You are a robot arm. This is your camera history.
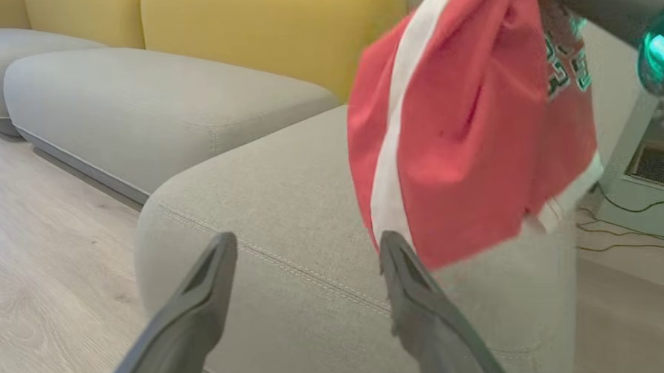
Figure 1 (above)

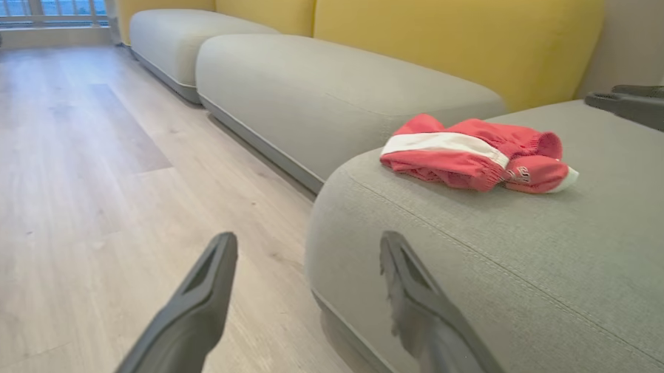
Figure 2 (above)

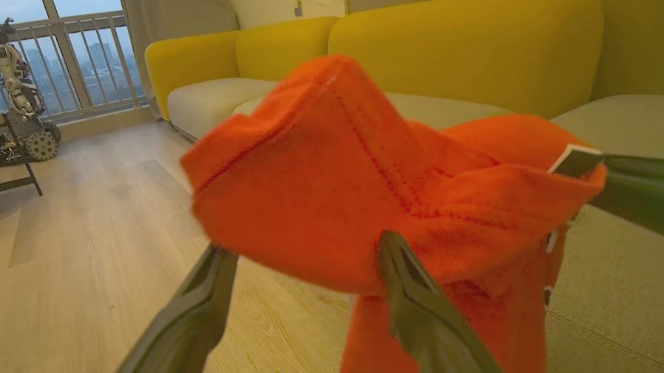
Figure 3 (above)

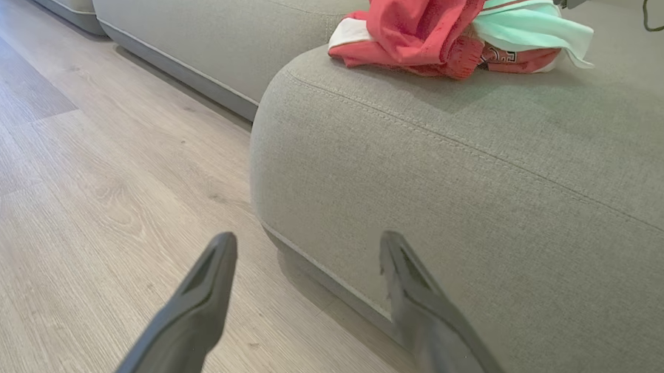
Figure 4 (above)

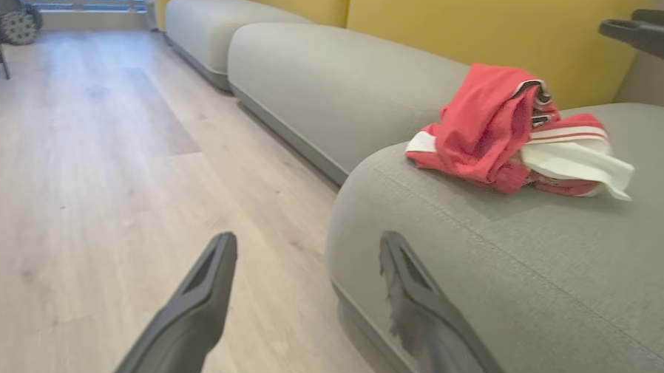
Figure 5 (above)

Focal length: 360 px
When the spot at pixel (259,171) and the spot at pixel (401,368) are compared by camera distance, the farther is the spot at pixel (259,171).
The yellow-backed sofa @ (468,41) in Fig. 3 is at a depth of 48 in.
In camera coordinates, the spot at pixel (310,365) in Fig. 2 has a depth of 25 in.
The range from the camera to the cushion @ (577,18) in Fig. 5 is 39 in.
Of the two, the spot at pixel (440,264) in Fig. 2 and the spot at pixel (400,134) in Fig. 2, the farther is the spot at pixel (400,134) in Fig. 2.
